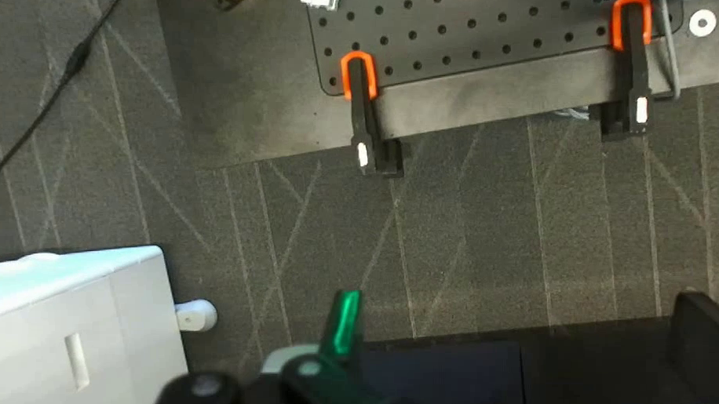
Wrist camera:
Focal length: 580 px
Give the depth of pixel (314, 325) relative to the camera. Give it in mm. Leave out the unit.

1362

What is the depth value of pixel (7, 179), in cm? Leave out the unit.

153.1

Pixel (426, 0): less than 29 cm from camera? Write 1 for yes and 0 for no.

0

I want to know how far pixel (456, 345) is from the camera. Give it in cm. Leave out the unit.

118.9

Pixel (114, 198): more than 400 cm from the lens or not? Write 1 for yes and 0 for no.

0

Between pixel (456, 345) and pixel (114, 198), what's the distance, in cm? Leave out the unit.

89.1

